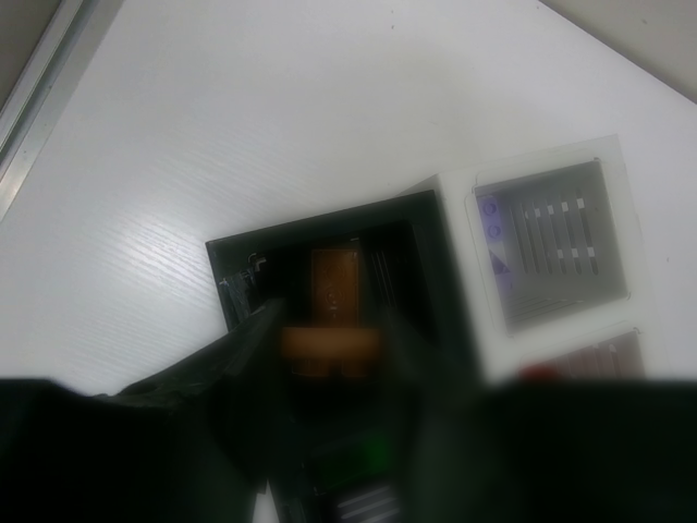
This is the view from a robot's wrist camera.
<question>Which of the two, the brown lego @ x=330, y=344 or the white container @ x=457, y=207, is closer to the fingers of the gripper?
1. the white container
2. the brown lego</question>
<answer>2</answer>
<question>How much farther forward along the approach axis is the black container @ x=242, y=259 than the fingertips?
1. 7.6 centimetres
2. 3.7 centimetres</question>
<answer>2</answer>
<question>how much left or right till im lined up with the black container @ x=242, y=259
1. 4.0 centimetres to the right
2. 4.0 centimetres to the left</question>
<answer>2</answer>
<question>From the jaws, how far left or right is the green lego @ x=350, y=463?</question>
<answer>0.7 centimetres to the right</answer>
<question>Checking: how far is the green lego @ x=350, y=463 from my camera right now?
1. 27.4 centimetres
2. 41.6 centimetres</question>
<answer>1</answer>
